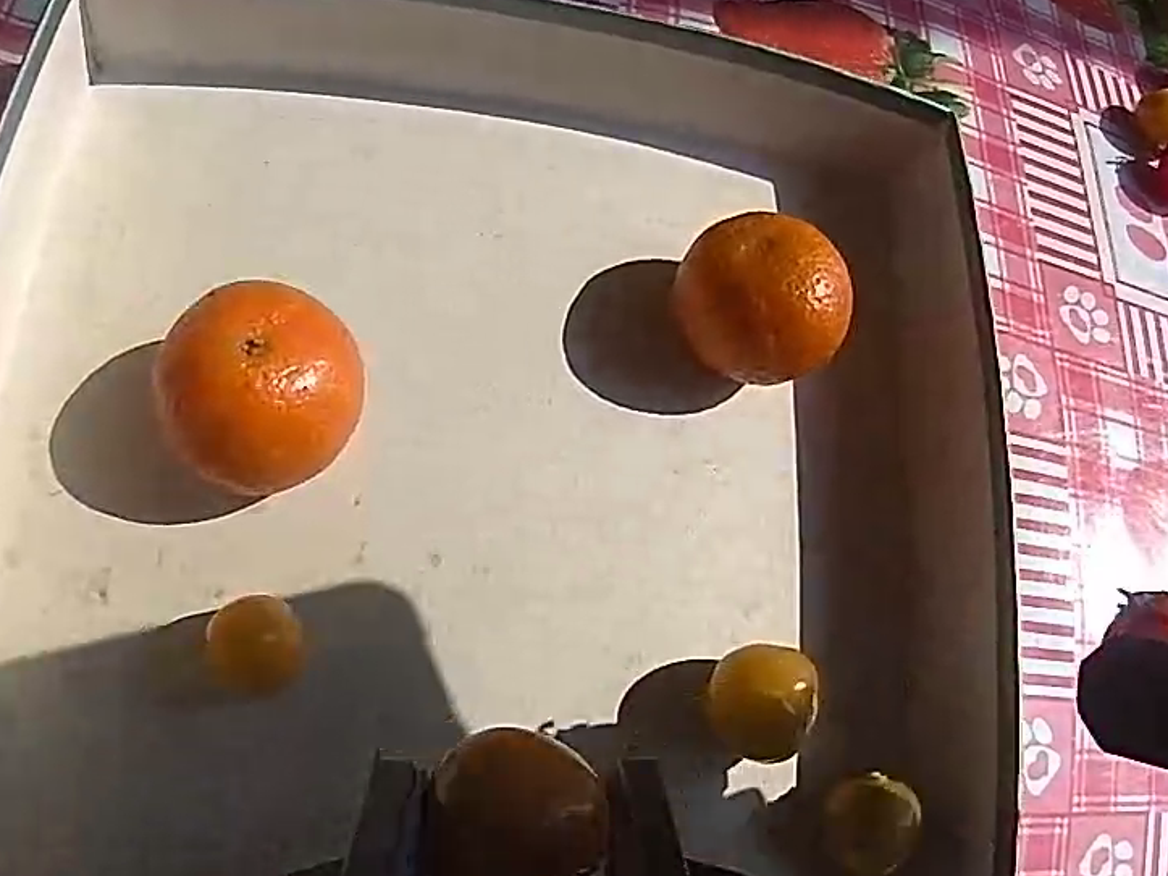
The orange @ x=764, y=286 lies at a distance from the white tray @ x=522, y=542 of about 7.1 centimeters.
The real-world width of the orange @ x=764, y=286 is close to 3.7 centimeters.
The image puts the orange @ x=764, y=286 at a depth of 19.1 centimeters.
